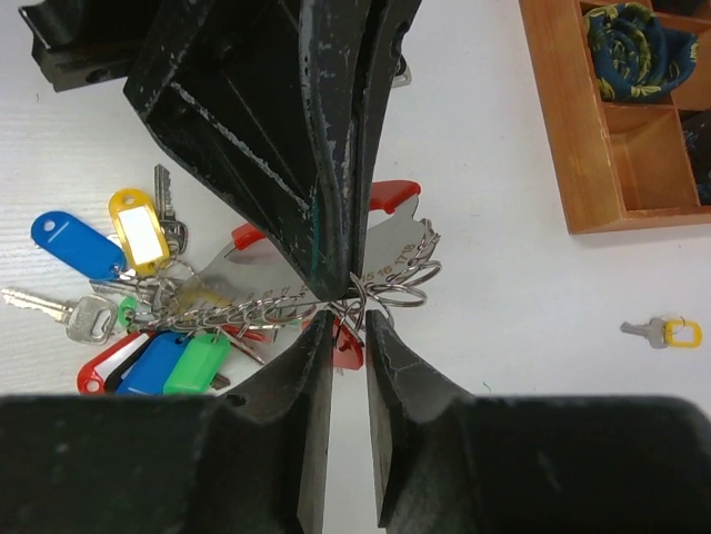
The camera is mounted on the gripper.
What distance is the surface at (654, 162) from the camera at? approx. 35.9 cm
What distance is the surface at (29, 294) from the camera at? approx. 21.5 cm
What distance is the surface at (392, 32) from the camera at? approx. 10.2 cm
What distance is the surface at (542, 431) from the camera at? approx. 3.2 cm
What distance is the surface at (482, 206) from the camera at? approx. 32.0 cm
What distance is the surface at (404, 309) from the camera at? approx. 28.5 cm
